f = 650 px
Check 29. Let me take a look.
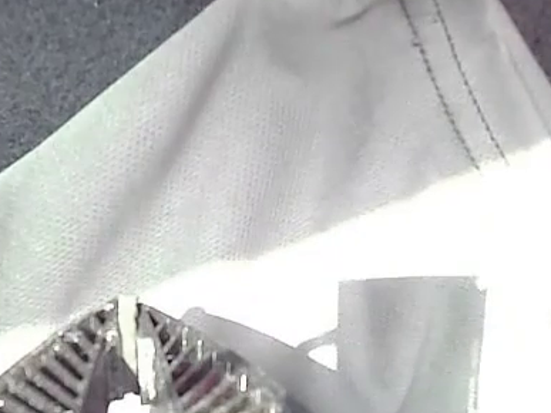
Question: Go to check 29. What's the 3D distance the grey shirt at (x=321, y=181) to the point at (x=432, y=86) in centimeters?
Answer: 3.4

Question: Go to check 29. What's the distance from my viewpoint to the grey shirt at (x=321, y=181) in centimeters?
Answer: 15.9

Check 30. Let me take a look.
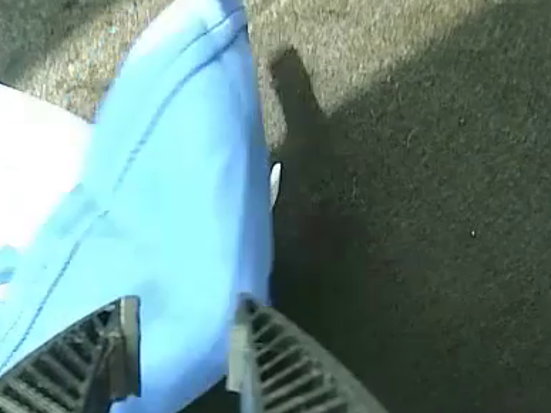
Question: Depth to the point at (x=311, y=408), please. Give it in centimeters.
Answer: 9.9

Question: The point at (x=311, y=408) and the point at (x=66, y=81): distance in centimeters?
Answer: 19.2

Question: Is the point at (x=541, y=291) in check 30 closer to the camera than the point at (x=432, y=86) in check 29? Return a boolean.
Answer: false

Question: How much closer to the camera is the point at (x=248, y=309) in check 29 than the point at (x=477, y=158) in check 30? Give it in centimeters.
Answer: 10.6

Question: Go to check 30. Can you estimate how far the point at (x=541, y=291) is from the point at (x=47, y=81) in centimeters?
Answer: 21.2

